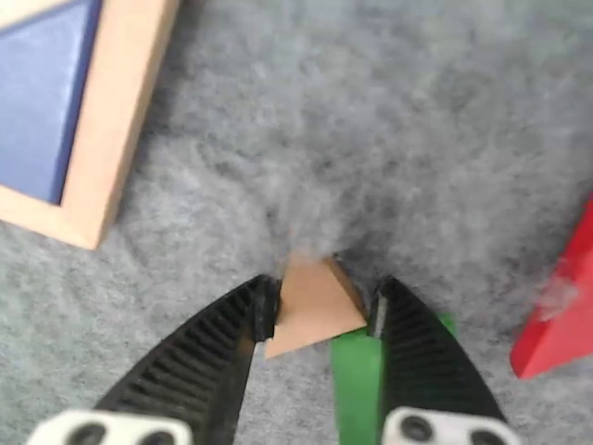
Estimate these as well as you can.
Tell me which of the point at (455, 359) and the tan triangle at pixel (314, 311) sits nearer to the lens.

point at (455, 359)

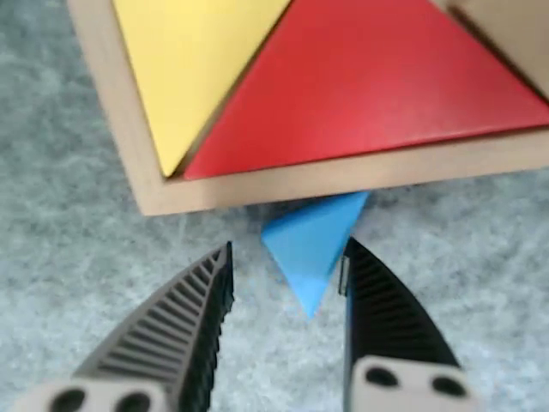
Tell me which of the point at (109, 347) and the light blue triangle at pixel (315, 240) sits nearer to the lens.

point at (109, 347)

